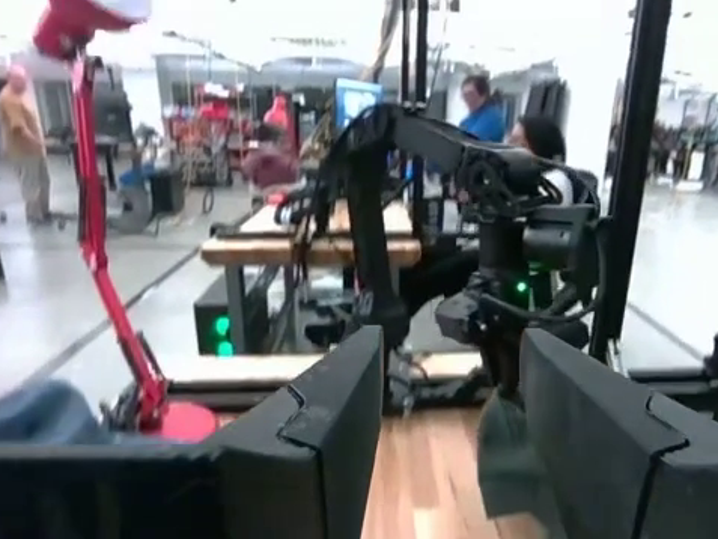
- additional distance point (x=9, y=289) beyond point (x=637, y=402): 359 cm.
- point (x=586, y=487) compared to point (x=39, y=33), nearer: Point (x=586, y=487).
- point (x=715, y=416) distance to camera: 74 cm.
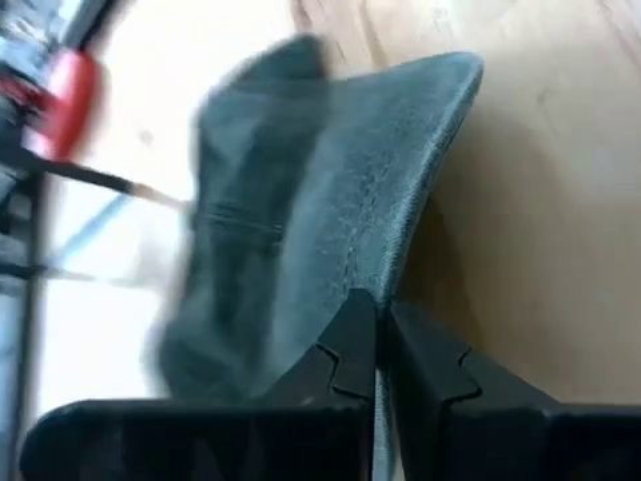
- point (x=119, y=364) compared to point (x=405, y=432), nearer: Point (x=405, y=432).
- point (x=198, y=373) distance to camera: 23 cm.
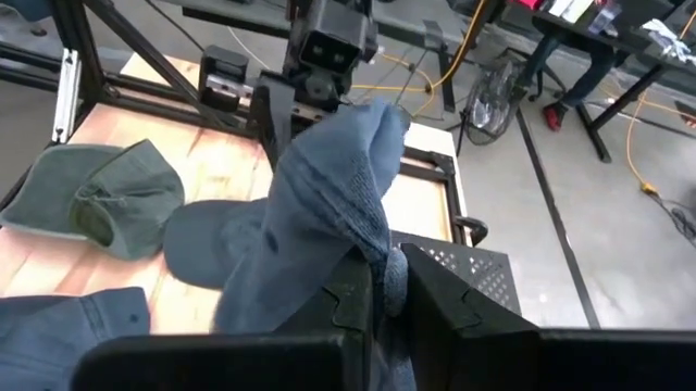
- point (x=15, y=302) compared to point (x=143, y=114), nearer: Point (x=15, y=302).
- point (x=301, y=165) distance to camera: 12 cm.
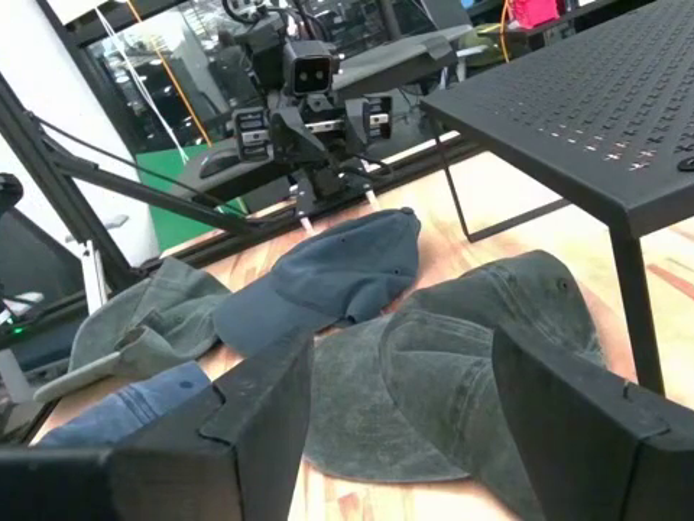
- point (x=678, y=217) compared to point (x=146, y=345), nearer: Point (x=678, y=217).
- point (x=592, y=439) distance to camera: 7 cm.
